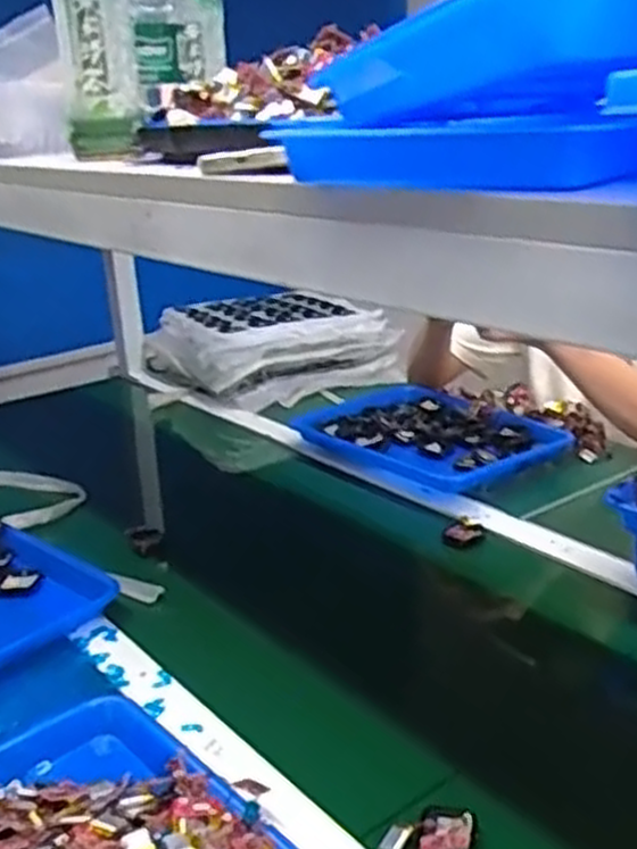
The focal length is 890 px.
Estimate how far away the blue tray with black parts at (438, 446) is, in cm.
122.2
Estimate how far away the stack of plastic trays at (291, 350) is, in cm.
156.4
